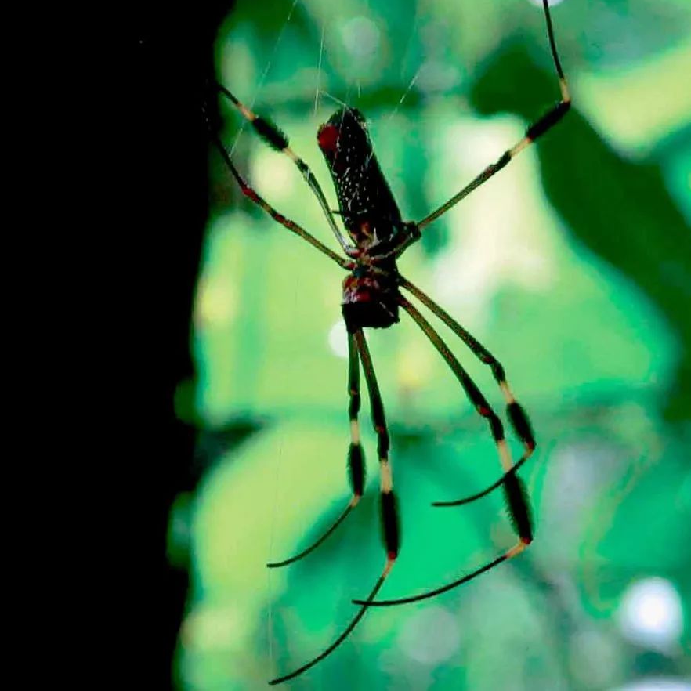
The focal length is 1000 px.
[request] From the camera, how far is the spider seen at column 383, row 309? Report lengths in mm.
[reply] 161 mm
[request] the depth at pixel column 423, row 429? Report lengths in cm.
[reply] 22.1 cm
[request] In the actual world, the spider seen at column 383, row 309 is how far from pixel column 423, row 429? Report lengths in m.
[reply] 0.066 m
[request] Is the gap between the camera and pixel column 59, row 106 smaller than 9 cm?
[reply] No
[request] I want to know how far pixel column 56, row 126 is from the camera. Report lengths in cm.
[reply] 18.3 cm
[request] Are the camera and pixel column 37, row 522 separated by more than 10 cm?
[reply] Yes
